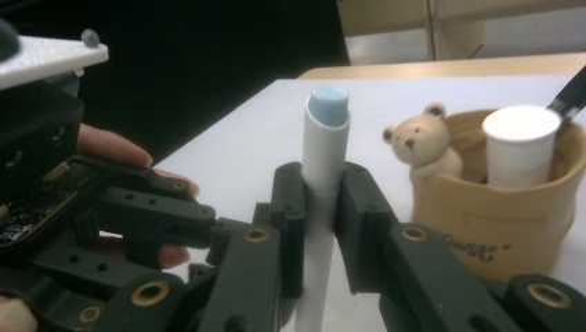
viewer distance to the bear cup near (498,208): 0.137 m
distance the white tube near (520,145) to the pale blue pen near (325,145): 0.094 m
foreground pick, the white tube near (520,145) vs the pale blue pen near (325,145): the pale blue pen
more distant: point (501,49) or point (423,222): point (501,49)
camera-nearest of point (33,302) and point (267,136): point (33,302)
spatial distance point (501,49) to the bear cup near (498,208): 2.157 m
